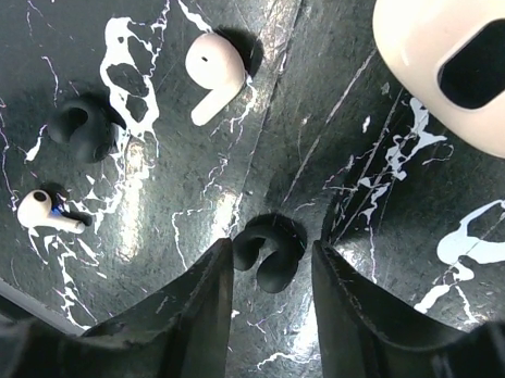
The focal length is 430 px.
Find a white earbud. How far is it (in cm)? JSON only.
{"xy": [212, 60], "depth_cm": 11.9}
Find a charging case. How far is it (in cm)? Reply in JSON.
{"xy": [495, 17], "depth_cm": 7.8}
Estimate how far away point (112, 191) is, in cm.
18.5
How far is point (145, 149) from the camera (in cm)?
16.4
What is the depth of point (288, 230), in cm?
15.7
